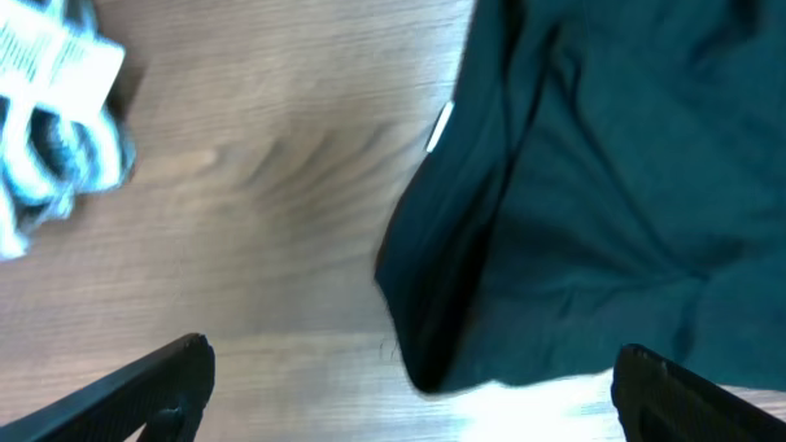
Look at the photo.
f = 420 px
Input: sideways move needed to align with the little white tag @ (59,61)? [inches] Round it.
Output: 6 inches left
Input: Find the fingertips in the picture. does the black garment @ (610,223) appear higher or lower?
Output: higher
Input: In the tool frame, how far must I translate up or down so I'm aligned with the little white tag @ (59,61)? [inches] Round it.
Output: 2 inches up
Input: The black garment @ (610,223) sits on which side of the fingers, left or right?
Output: right
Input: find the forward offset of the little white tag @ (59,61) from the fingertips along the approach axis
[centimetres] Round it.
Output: approximately 13 centimetres
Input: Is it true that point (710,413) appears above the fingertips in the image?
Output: no
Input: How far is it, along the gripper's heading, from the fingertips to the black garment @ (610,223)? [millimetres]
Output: approximately 133 millimetres
